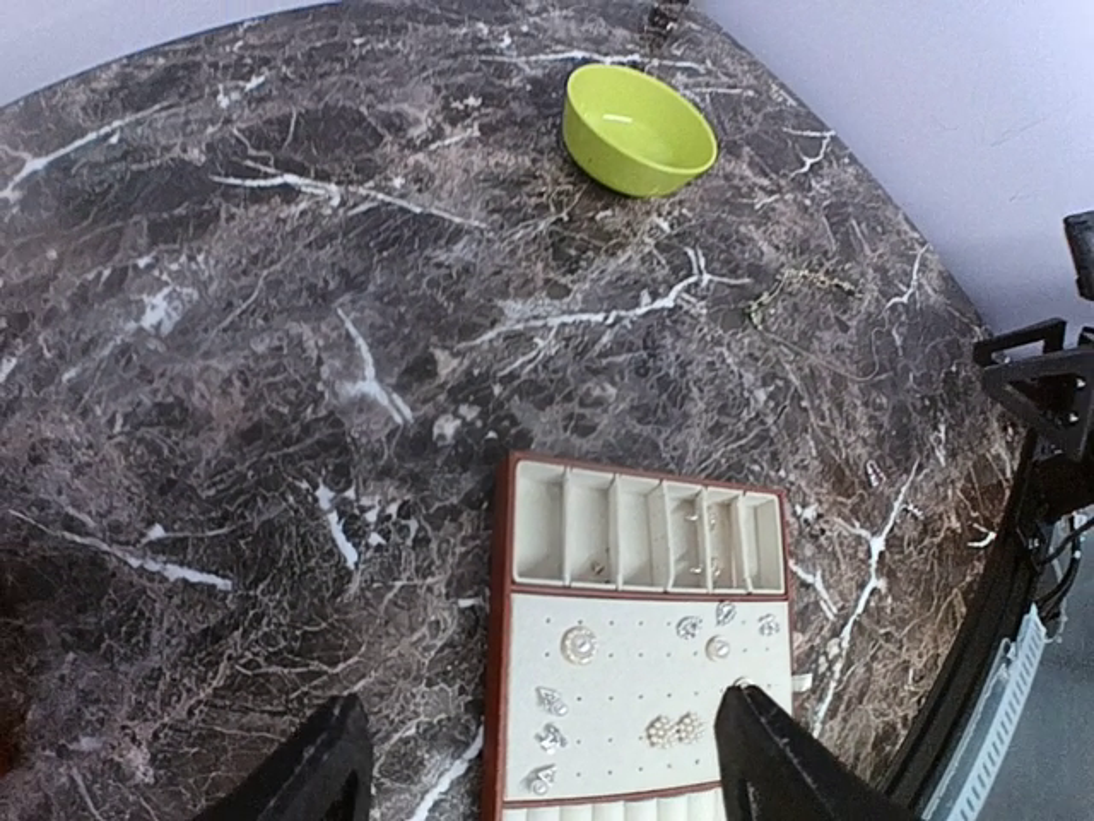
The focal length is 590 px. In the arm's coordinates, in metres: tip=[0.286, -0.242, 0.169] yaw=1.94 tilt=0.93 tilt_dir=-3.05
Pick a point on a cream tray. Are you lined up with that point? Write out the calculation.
Cream tray: at (640, 599)
Spot straight below the gripper: (417, 699)
Gap right in the picture ~ 0.093 m
Gap up in the picture ~ 0.044 m
Picture right, in the arm's axes = (cos(yaw), sin(yaw)) = (cos(1.94), sin(1.94)) = (-0.361, 0.933)
Picture up, in the arm's axes = (-sin(yaw), cos(yaw)) = (-0.933, -0.361)
Move = gap right * picture right + gap up * picture up = 0.093 * (-0.361, 0.933) + 0.044 * (-0.933, -0.361) = (-0.075, 0.071) m
Goal = tip + move = (0.286, -0.242) + (-0.075, 0.071) = (0.211, -0.171) m
Length of the move = sqrt((-0.075)**2 + 0.071**2) = 0.103 m
Lined up (within 0.02 m)? 0.103 >= 0.02, so no
